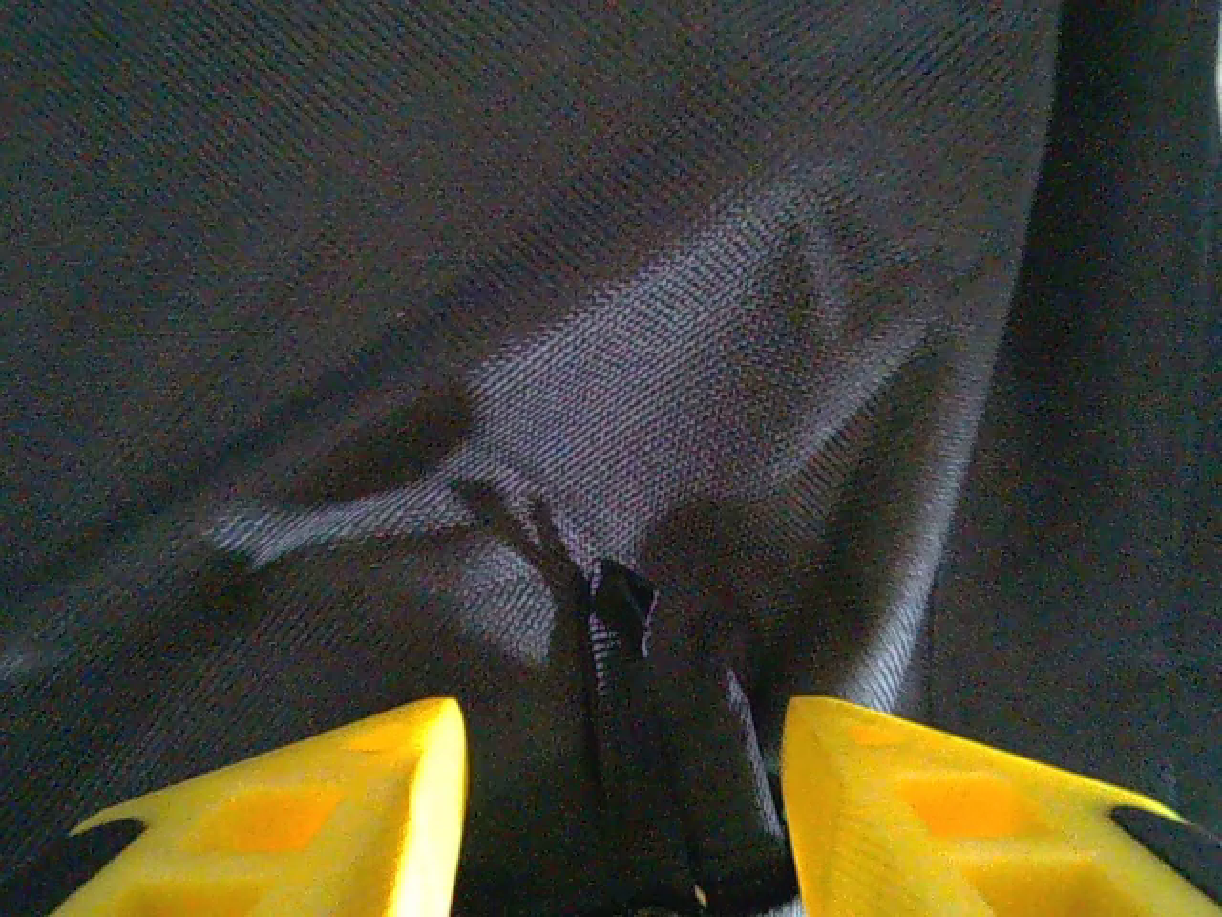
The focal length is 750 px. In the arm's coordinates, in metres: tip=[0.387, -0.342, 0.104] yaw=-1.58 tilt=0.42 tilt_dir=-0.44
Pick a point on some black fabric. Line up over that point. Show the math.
Black fabric: pixel (392, 358)
Where the gripper would land: (606, 695)
Offset right in the picture ≈ -0.027 m
Offset up in the picture ≈ 0.048 m
Picture right, in the arm's axes = (cos(yaw), sin(yaw)) = (cos(-1.58), sin(-1.58)) = (-0.009, -1.000)
Picture up, in the arm's axes = (-sin(yaw), cos(yaw)) = (1.000, -0.009)
Move = offset right · picture right + offset up · picture up = -0.027 · (-0.009, -1.000) + 0.048 · (1.000, -0.009) = (0.048, 0.027) m
Goal = tip + move = (0.387, -0.342) + (0.048, 0.027) = (0.435, -0.315) m
Length of the move = √(0.048² + 0.027²) = 0.055 m
Lined up before the move (within 0.02 m)? 0.055 ≥ 0.02, so no
